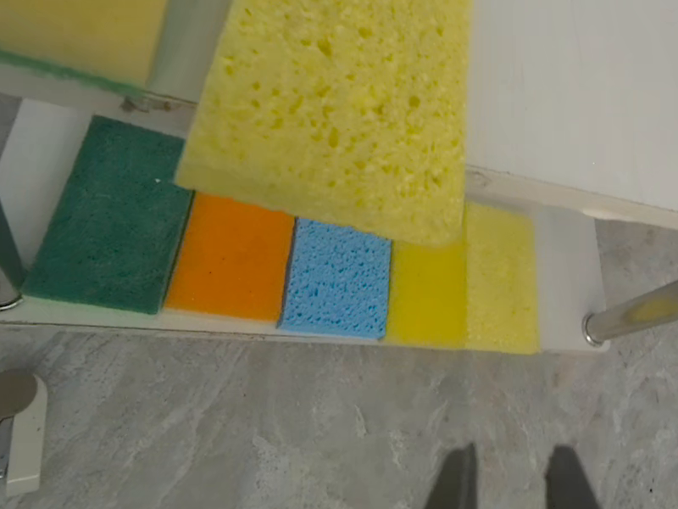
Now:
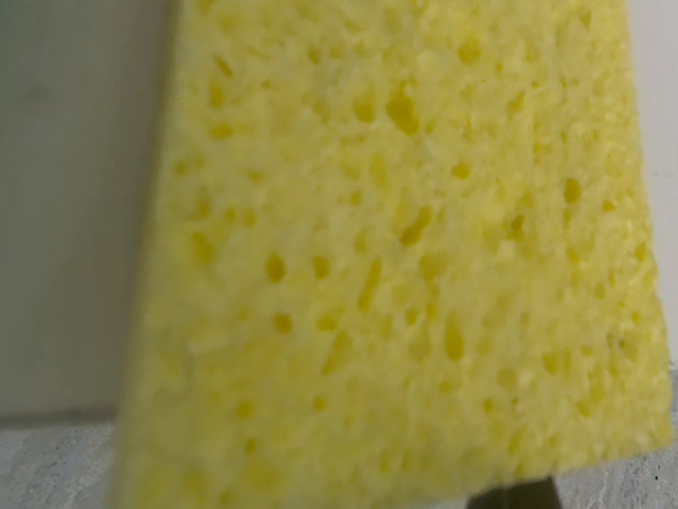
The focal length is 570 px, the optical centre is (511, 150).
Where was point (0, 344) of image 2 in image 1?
[184, 79]
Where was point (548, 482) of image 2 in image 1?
on the gripper
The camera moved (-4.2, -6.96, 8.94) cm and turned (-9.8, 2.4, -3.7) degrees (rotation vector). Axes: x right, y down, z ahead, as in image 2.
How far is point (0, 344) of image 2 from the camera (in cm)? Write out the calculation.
Match in image 1: (184, 79)
Lens distortion: small, but non-square pixels can throw off triangulation
Depth: about 5.9 cm
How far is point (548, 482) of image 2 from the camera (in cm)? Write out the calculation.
Match in image 1: it moves with the camera, so can't triangulate
Depth: about 8.3 cm
